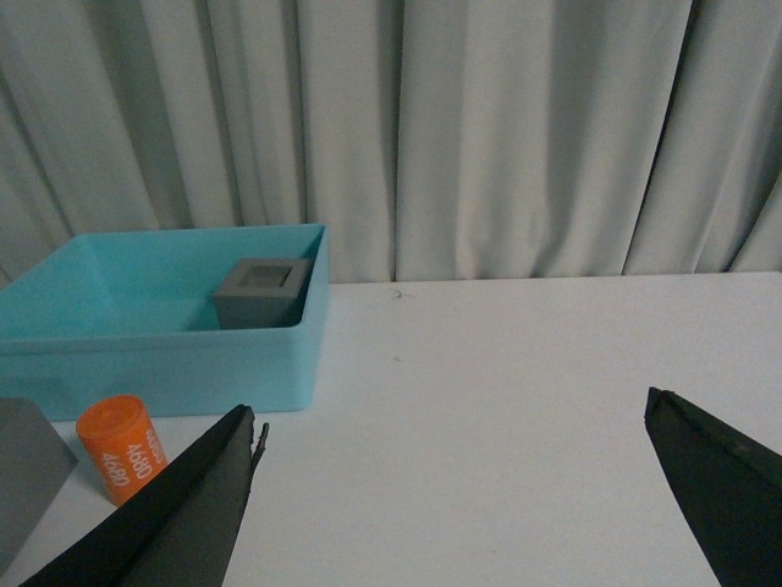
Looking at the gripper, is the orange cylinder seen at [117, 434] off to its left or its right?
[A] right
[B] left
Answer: B
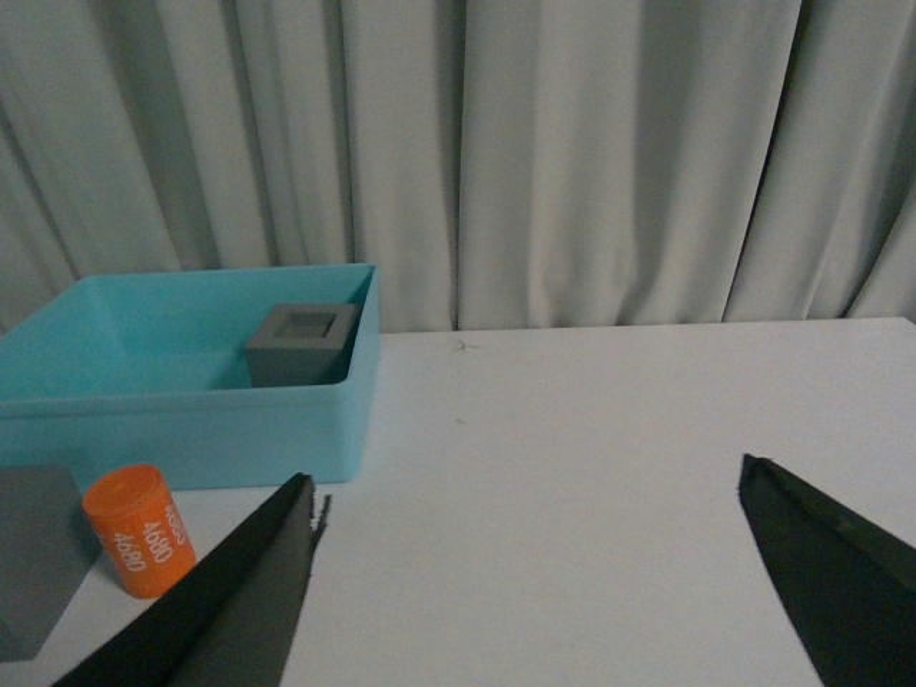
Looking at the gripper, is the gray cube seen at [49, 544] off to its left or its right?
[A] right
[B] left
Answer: B
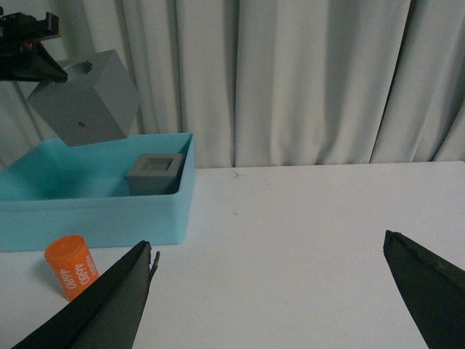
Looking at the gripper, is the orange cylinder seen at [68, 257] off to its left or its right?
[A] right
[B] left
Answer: B
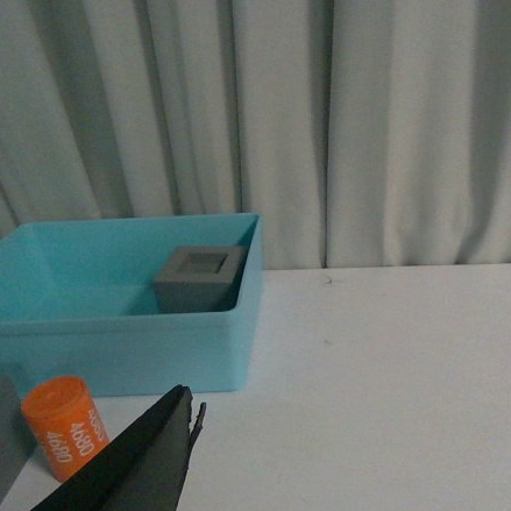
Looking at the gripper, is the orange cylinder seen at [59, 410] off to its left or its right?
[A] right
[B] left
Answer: B
